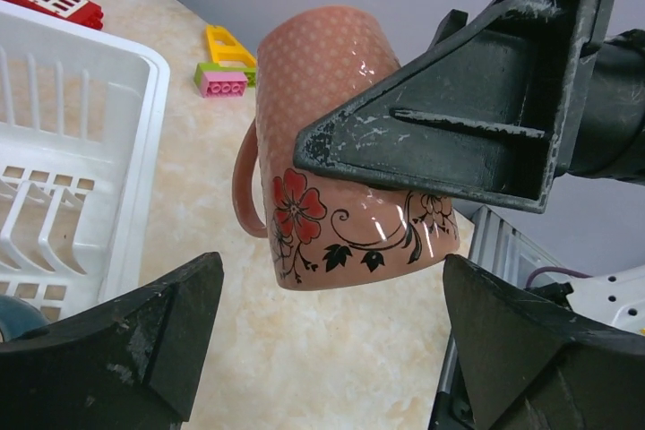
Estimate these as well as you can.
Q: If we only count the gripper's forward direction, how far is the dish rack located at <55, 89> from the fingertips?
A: 238 millimeters
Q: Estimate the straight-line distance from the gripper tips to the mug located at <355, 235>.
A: 22 millimeters
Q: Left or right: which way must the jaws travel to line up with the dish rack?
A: Left
